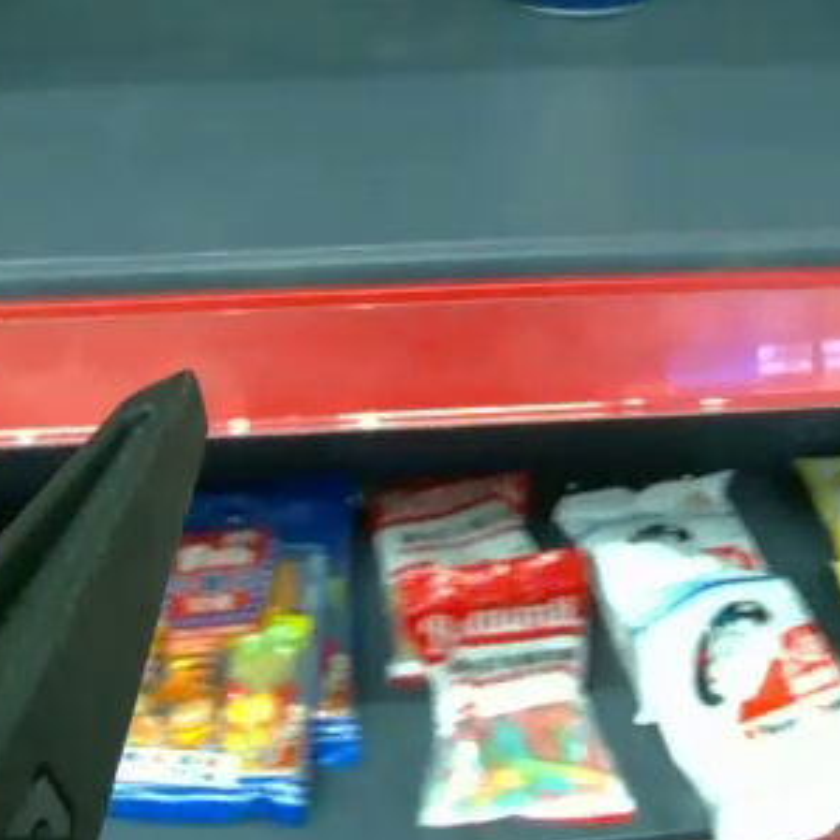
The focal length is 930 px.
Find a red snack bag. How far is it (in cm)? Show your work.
Position in the image: (493, 613)
Edge pixels: (504, 564), (527, 816)
Size in the image = √((527 - 504)² + (816 - 564)²) = 253 px
Physical size ≈ 16.2 cm
Distance from the camera = focal length × physical size / size in the image = 930 × 16.2 / 253 = 59.5 cm
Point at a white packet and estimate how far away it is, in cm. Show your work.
Position in the image: (773, 743)
Edge pixels: (702, 580), (822, 834)
Size in the image = √((822 - 702)² + (834 - 580)²) = 281 px
Physical size ≈ 15.9 cm
Distance from the camera = focal length × physical size / size in the image = 930 × 15.9 / 281 = 52.6 cm
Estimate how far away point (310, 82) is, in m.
0.336
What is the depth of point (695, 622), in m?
0.573
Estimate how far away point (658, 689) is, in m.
0.573
